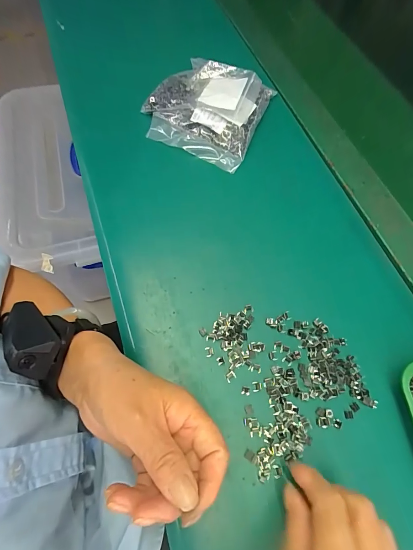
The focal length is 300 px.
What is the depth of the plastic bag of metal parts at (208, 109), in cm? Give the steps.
Opposite edges: (149, 95), (252, 138)
Real span ≈ 15.2 cm
Span in the image = sqrt((252 - 149)^2 + (138 - 95)^2) = 112 px
Distance from the camera = focal length * real span / span in the image = 300 * 15.2 / 112 = 40.7 cm
